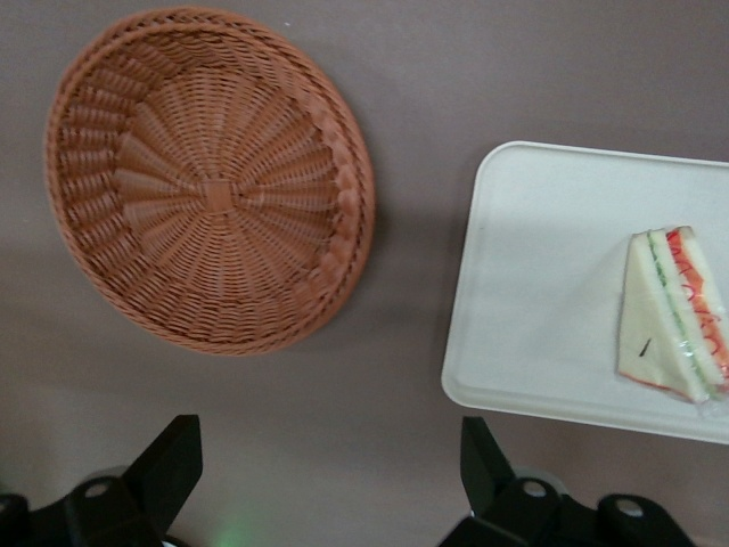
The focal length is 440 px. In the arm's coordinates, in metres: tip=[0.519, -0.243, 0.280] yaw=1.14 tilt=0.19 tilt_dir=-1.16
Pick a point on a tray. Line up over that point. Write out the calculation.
Tray: at (558, 211)
Spot straight below the gripper: (388, 248)
Offset right in the image ≈ 0.152 m
Offset up in the image ≈ 0.037 m
Image right, in the arm's axes = (cos(yaw), sin(yaw)) = (cos(1.14), sin(1.14)) = (0.418, 0.909)
Image up, in the arm's axes = (-sin(yaw), cos(yaw)) = (-0.909, 0.418)
Move = offset right × image right + offset up × image up = 0.152 × (0.418, 0.909) + 0.037 × (-0.909, 0.418) = (0.030, 0.154) m
New position = tip + move = (0.519, -0.243) + (0.030, 0.154) = (0.549, -0.089) m
Distance to move = √(0.030² + 0.154²) = 0.157 m
Already lined up (within 0.02 m)? 0.157 ≥ 0.02, so no
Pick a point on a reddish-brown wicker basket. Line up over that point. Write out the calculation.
Reddish-brown wicker basket: at (209, 170)
Spot straight below the gripper: (388, 248)
Offset right in the image ≈ -0.166 m
Offset up in the image ≈ 0.074 m
Image right, in the arm's axes = (cos(yaw), sin(yaw)) = (cos(1.14), sin(1.14)) = (0.418, 0.909)
Image up, in the arm's axes = (-sin(yaw), cos(yaw)) = (-0.909, 0.418)
Move = offset right × image right + offset up × image up = -0.166 × (0.418, 0.909) + 0.074 × (-0.909, 0.418) = (-0.137, -0.120) m
New position = tip + move = (0.519, -0.243) + (-0.137, -0.120) = (0.382, -0.363) m
Distance to move = √((-0.137)² + (-0.120)²) = 0.182 m
Already lined up (within 0.02 m)? 0.182 ≥ 0.02, so no
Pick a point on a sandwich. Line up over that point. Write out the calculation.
Sandwich: at (674, 325)
Spot straight below the gripper: (388, 248)
Offset right in the image ≈ 0.235 m
Offset up in the image ≈ -0.044 m
Image right, in the arm's axes = (cos(yaw), sin(yaw)) = (cos(1.14), sin(1.14)) = (0.418, 0.909)
Image up, in the arm's axes = (-sin(yaw), cos(yaw)) = (-0.909, 0.418)
Move = offset right × image right + offset up × image up = 0.235 × (0.418, 0.909) + (-0.044) × (-0.909, 0.418) = (0.138, 0.195) m
New position = tip + move = (0.519, -0.243) + (0.138, 0.195) = (0.657, -0.048) m
Distance to move = √(0.138² + 0.195²) = 0.239 m
Already lined up (within 0.02 m)? 0.239 ≥ 0.02, so no
